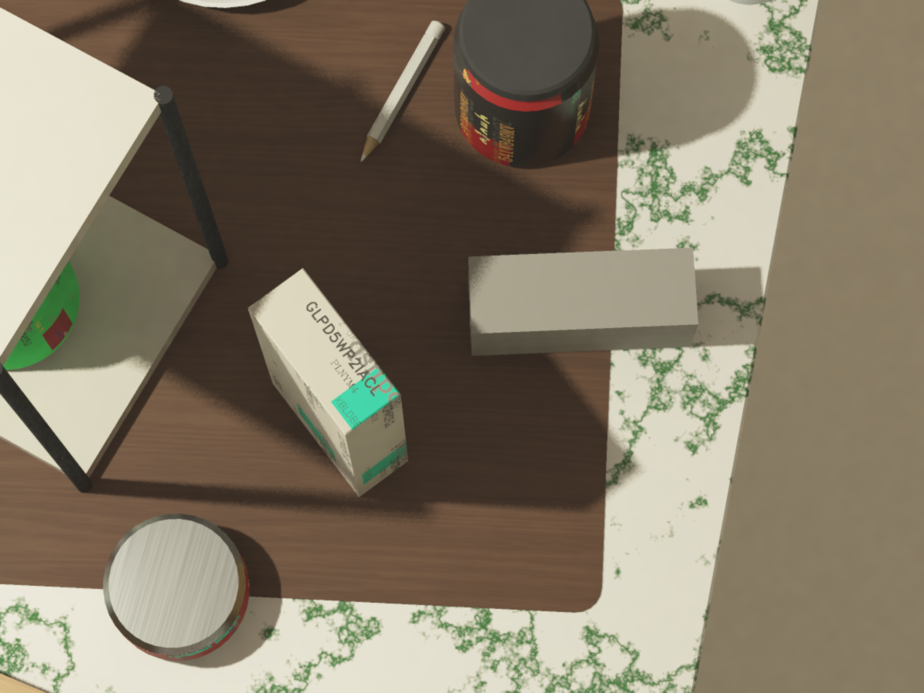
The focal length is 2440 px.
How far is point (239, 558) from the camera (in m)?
1.453
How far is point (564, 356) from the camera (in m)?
1.516
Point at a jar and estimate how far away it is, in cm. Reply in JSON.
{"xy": [524, 77], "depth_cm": 142.3}
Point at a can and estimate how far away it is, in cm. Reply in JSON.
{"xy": [176, 587], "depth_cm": 144.6}
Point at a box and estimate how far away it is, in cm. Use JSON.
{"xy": [331, 382], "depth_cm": 132.6}
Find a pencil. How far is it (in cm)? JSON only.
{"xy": [403, 86], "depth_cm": 155.0}
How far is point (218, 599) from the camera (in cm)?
144.4
